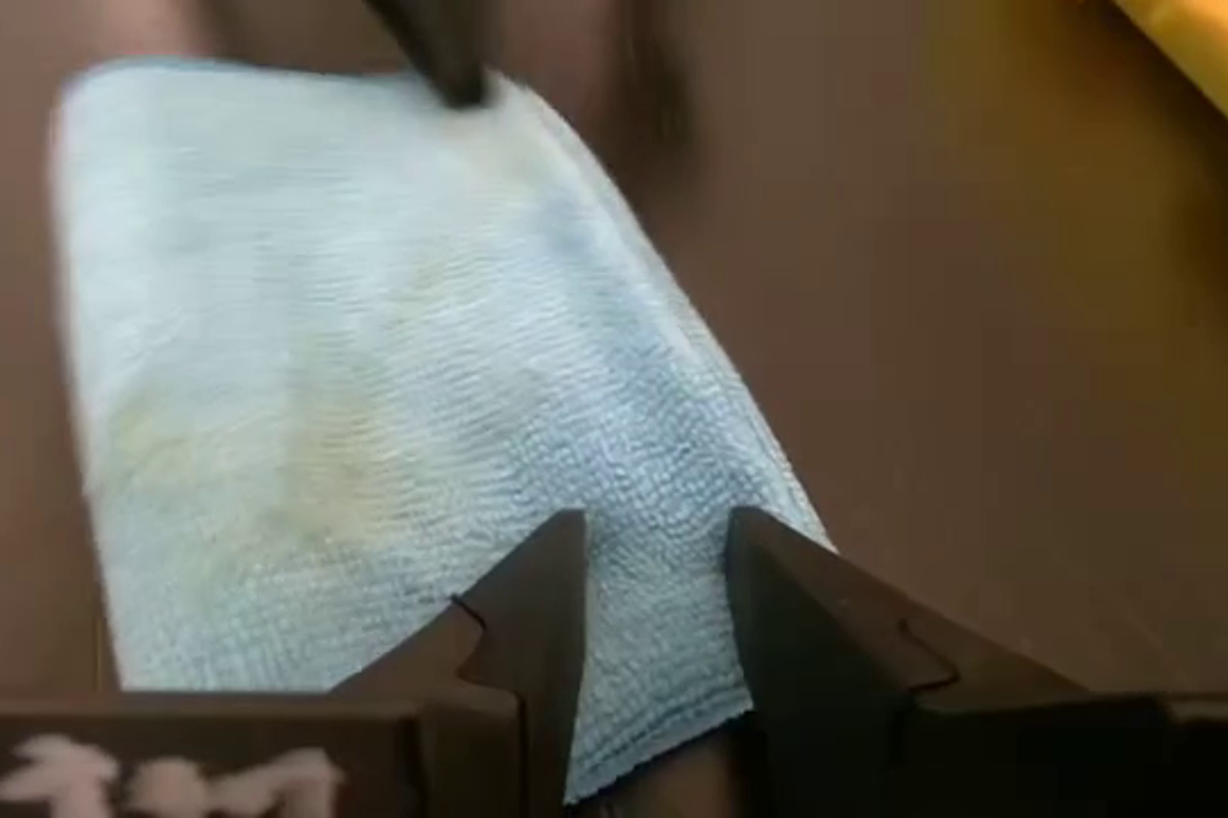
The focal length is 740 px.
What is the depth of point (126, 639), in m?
0.113
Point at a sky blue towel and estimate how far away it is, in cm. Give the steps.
Position in the image: (401, 362)
Opposite edges: (77, 408), (781, 455)
Span in the image = √((781 − 77)² + (455 − 408)²) = 706 px
Actual span ≈ 12.2 cm
Distance = focal length × actual span ÷ span in the image = 740 × 12.2 ÷ 706 = 12.8 cm
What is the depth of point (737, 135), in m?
0.189
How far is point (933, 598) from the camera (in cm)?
12.0
